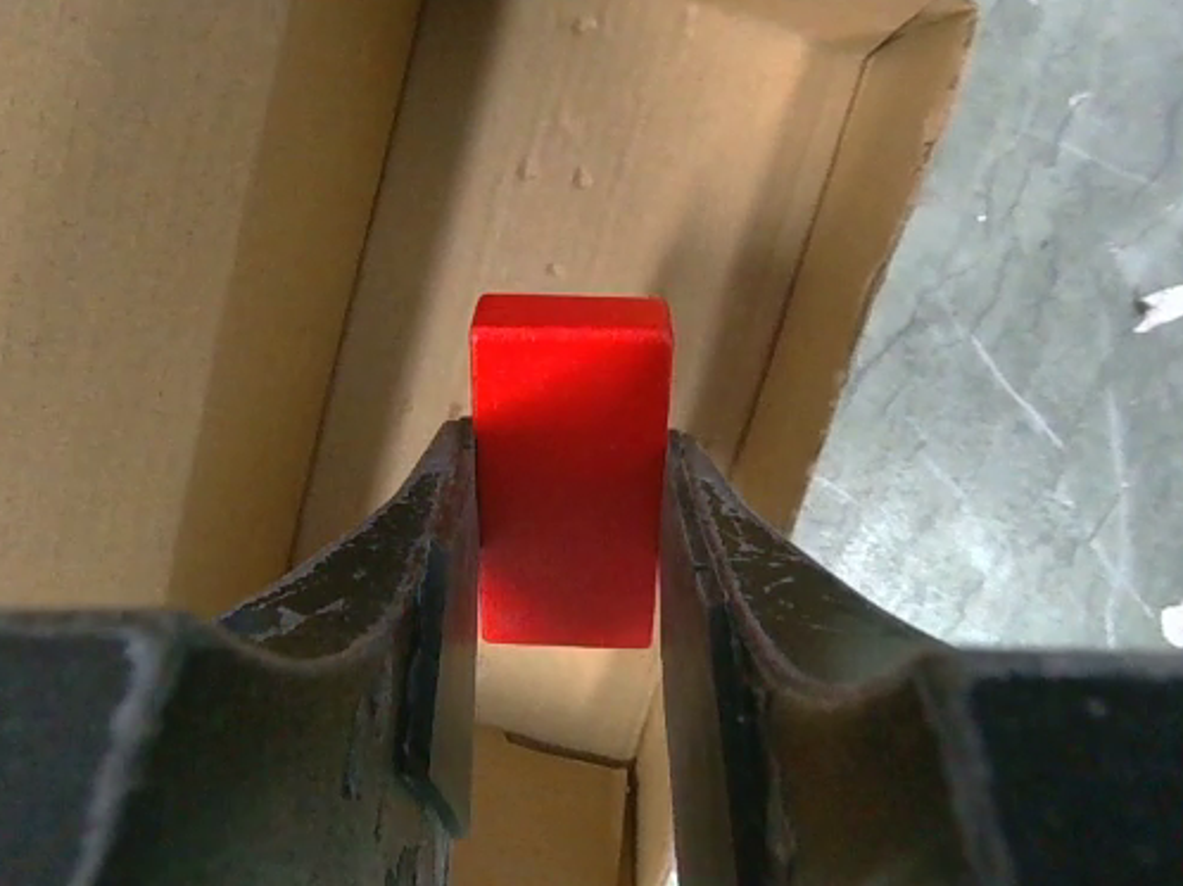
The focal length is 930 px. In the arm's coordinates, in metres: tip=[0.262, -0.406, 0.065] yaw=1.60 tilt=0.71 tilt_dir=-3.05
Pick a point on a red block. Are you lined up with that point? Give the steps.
Red block: at (568, 371)
Where the gripper would land, going straight down: (596, 449)
Gap right in the image ≈ -0.003 m
Gap up in the image ≈ 0.017 m
Image right, in the arm's axes = (cos(yaw), sin(yaw)) = (cos(1.60), sin(1.60)) = (-0.029, 1.000)
Image up, in the arm's axes = (-sin(yaw), cos(yaw)) = (-1.000, -0.029)
Move = gap right * image right + gap up * image up = -0.003 * (-0.029, 1.000) + 0.017 * (-1.000, -0.029) = (-0.017, -0.003) m
New position = tip + move = (0.262, -0.406) + (-0.017, -0.003) = (0.245, -0.409) m
Length of the move = sqrt((-0.017)^2 + (-0.003)^2) = 0.017 m
Lined up (within 0.02 m)? 0.017 < 0.02, so yes
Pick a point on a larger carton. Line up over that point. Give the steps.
Larger carton: at (219, 86)
Where the gripper would land, going straight down: (596, 449)
Gap right in the image ≈ -0.054 m
Gap up in the image ≈ 0.057 m
Image right, in the arm's axes = (cos(yaw), sin(yaw)) = (cos(1.60), sin(1.60)) = (-0.029, 1.000)
Image up, in the arm's axes = (-sin(yaw), cos(yaw)) = (-1.000, -0.029)
Move = gap right * image right + gap up * image up = -0.054 * (-0.029, 1.000) + 0.057 * (-1.000, -0.029) = (-0.055, -0.056) m
New position = tip + move = (0.262, -0.406) + (-0.055, -0.056) = (0.207, -0.462) m
Length of the move = sqrt((-0.055)^2 + (-0.056)^2) = 0.078 m
Already lined up (within 0.02 m)? 0.078 >= 0.02, so no
